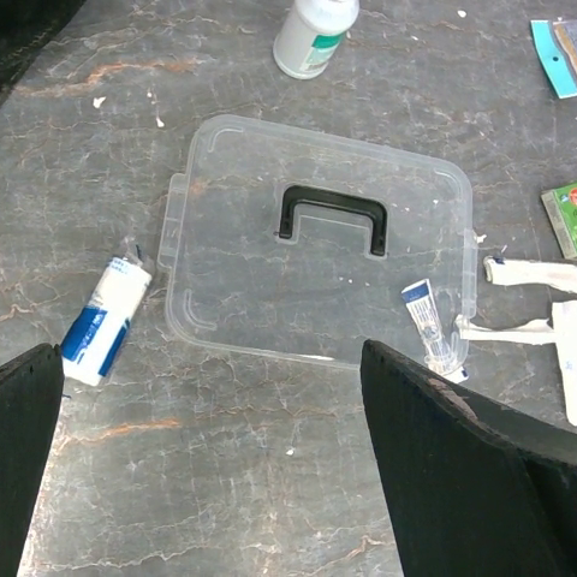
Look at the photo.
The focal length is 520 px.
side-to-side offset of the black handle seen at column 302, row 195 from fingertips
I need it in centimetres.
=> 6.4 centimetres right, more or less.
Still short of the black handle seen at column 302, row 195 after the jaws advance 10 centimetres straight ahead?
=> yes
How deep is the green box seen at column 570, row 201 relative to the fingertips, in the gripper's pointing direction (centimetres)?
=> 23.4 centimetres or so.
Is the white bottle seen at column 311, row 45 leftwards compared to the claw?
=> no
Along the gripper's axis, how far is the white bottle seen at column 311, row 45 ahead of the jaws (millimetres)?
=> I'd say 291 millimetres.
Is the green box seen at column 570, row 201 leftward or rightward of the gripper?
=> The answer is right.
